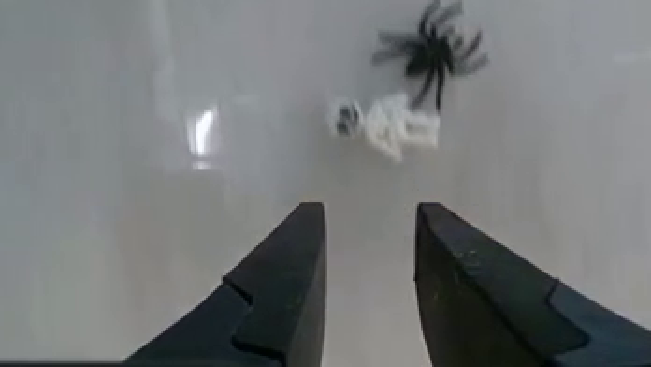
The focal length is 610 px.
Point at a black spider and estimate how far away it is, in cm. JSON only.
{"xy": [438, 53], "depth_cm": 19.3}
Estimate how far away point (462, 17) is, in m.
0.195
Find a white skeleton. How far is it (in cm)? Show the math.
Position in the image: (393, 126)
Opposite edges: (338, 99), (437, 144)
Span in the image = √((437 - 338)² + (144 - 99)²) = 109 px
Real span ≈ 3.3 cm
Depth = focal length × real span / span in the image = 610 × 3.3 / 109 = 18.5 cm
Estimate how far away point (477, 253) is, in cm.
8.5
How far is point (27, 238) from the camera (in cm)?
18.8
